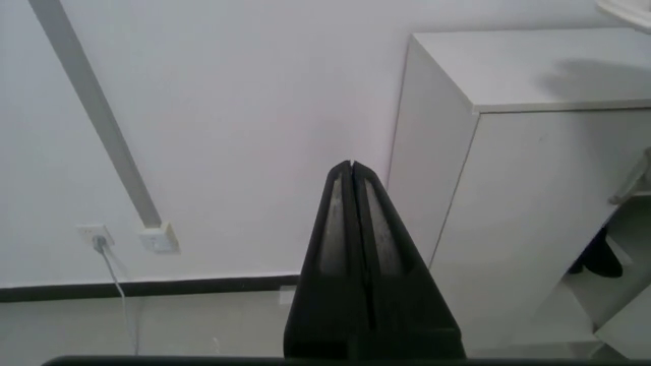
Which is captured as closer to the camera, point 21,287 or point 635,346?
point 635,346

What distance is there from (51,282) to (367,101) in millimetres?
1023

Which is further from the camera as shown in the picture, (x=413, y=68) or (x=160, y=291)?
(x=160, y=291)

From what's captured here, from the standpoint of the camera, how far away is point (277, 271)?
97.6 cm

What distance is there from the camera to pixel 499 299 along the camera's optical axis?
622 millimetres

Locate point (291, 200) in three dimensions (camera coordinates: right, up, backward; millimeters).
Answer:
(-78, -29, -795)

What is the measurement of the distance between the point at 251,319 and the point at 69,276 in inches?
20.89

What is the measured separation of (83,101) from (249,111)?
11.32 inches

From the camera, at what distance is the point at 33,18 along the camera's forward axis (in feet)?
1.69

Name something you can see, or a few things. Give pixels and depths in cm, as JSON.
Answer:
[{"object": "cabinet", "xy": [509, 162], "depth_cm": 38.9}]

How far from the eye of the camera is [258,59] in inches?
22.62

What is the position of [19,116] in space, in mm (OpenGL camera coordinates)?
(-570, 136, -622)

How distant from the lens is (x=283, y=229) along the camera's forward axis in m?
0.86

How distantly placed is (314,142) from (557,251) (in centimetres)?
46.5

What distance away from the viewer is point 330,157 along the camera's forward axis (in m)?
0.71

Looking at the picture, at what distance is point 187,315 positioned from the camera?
971 mm

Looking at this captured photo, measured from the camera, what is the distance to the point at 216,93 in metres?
0.61

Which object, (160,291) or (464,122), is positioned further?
(160,291)
